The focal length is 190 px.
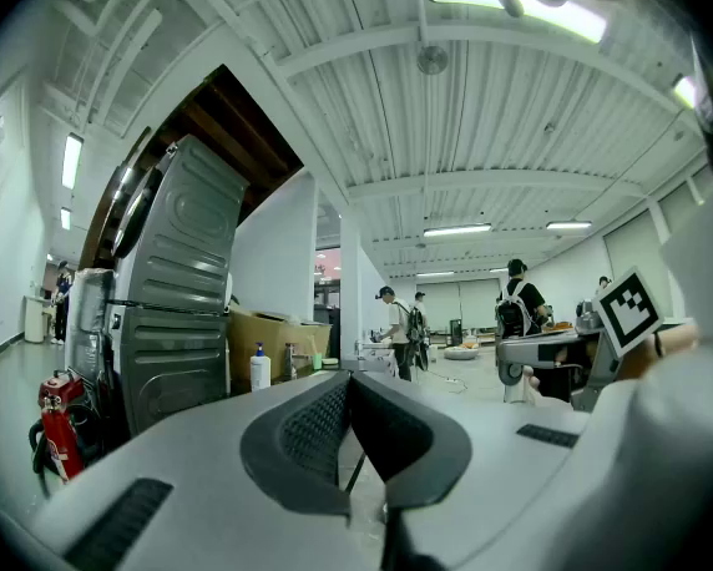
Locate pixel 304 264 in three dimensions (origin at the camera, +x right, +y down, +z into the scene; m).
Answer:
(-0.485, -0.192, 1.715)

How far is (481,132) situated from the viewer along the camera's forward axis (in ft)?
4.68

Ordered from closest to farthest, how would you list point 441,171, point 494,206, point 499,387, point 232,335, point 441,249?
point 232,335
point 441,171
point 499,387
point 494,206
point 441,249

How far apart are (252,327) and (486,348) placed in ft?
23.54

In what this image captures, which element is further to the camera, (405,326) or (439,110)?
(405,326)

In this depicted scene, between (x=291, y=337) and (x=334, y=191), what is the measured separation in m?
1.82

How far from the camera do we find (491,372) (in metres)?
3.12

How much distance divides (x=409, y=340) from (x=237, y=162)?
285.8 cm

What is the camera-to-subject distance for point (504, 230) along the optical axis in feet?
11.23

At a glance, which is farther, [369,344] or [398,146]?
[369,344]

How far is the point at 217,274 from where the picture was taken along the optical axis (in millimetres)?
814

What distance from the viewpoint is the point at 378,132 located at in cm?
157.5

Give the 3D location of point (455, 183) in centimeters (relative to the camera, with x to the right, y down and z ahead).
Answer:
(124.3, -124.4, 201.2)

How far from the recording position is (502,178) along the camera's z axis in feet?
6.04

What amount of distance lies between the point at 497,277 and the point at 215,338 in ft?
22.94

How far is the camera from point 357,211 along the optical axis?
2.74m

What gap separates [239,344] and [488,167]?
3174mm

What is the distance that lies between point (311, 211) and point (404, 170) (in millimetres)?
1309

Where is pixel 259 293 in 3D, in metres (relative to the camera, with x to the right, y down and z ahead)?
(-0.993, 0.091, 1.801)

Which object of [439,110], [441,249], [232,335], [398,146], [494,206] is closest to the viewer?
[232,335]

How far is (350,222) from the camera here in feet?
8.78

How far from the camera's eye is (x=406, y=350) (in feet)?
8.13

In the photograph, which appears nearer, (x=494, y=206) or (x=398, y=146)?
(x=398, y=146)
